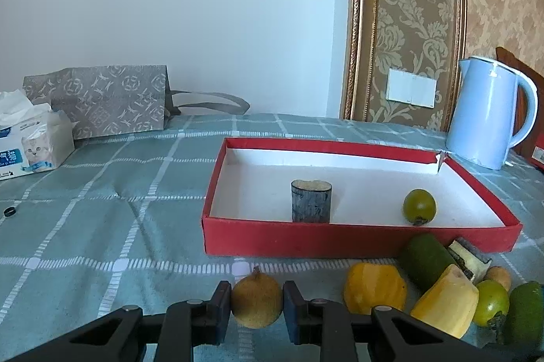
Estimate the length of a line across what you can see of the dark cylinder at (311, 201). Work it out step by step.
Real size ≈ 3.3 cm
Opposite edges: (291, 201), (330, 201)
Size in pixels = 330 - 291 = 39 px
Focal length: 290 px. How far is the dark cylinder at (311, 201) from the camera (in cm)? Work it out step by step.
Depth = focal length · real size / size in pixels = 290 · 3.3 / 39 = 24.5 cm
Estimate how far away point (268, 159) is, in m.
0.363
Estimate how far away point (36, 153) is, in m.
0.323
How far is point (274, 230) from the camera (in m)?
0.202
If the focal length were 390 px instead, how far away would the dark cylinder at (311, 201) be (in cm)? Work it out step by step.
Depth = focal length · real size / size in pixels = 390 · 3.3 / 39 = 33.0 cm
